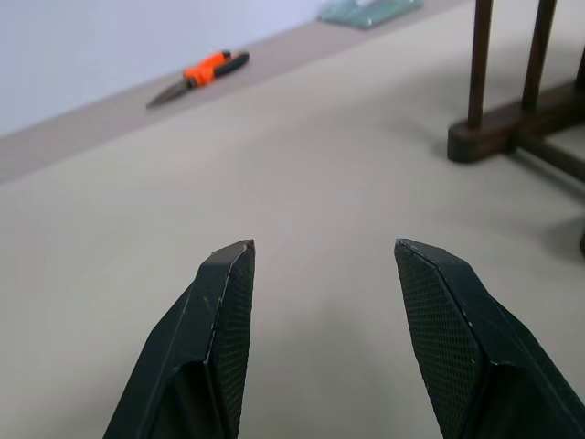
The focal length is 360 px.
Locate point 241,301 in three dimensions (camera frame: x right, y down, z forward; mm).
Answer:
(-11, 18, 81)

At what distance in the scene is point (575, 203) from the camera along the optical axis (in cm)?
17.1

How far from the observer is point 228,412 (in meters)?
0.067

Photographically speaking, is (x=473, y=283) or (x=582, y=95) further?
(x=582, y=95)

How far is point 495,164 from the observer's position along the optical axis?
0.208 m

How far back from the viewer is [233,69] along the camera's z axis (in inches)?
18.36

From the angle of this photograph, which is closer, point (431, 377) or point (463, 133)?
point (431, 377)

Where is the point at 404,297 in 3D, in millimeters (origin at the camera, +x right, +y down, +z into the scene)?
(30, 21, 97)

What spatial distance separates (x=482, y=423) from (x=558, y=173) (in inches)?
6.97

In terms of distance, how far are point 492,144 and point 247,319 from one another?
18.3cm

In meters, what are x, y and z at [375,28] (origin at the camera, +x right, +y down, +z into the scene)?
(0.109, -0.253, 0.471)

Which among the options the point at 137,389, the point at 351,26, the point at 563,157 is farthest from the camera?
the point at 351,26

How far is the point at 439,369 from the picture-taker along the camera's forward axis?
0.074 m

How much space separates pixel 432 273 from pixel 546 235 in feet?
0.397

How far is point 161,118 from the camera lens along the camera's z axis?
1.345ft

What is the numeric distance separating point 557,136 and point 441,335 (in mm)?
198

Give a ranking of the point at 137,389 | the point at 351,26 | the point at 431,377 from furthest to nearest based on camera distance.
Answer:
the point at 351,26, the point at 431,377, the point at 137,389

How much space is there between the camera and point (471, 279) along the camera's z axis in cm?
7.2

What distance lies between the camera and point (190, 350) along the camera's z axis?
2.36 inches

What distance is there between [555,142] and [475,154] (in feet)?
0.158

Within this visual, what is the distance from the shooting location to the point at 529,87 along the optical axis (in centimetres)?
19.9

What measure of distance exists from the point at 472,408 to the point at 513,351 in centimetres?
1.3

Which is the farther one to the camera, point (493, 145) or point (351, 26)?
point (351, 26)
